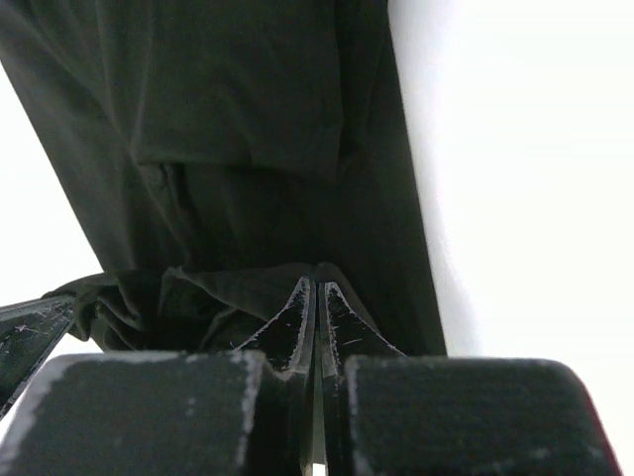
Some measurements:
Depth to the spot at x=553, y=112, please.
About 14.9 cm
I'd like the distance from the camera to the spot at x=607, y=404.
About 18.1 cm
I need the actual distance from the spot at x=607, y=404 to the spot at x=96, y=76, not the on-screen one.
About 33.3 cm
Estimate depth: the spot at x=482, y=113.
About 16.1 cm
